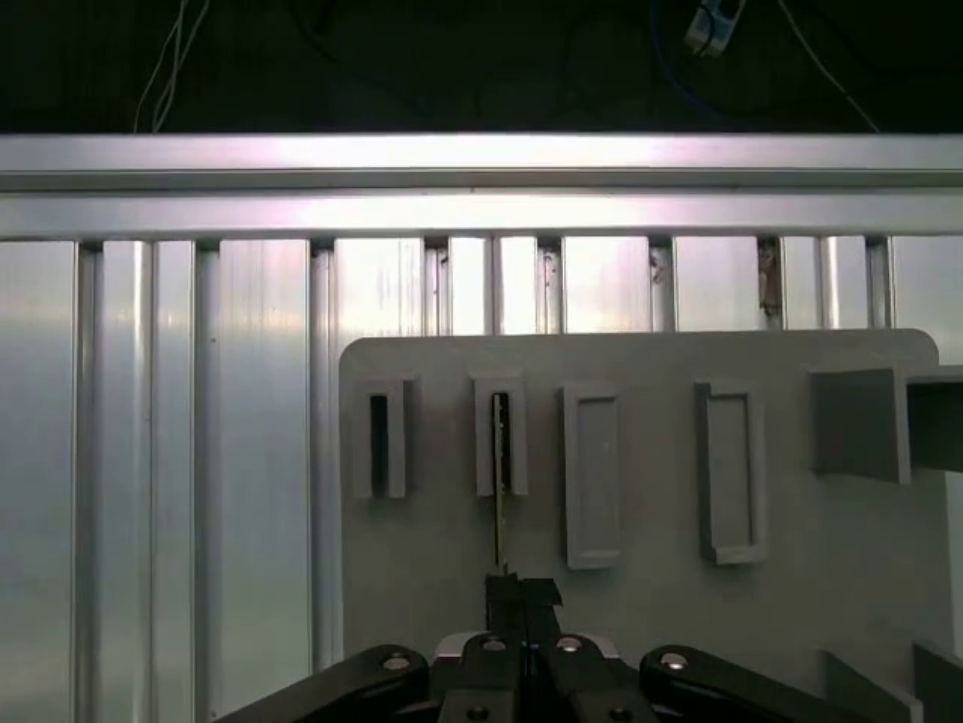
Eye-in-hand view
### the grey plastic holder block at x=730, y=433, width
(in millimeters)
20mm.

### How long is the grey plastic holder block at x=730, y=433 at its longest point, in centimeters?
5.9cm.

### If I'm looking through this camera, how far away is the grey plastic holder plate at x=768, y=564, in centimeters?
20.0cm.

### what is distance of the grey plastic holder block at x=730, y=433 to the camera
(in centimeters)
19.3cm.

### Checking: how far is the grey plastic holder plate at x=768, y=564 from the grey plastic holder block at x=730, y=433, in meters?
0.048m.

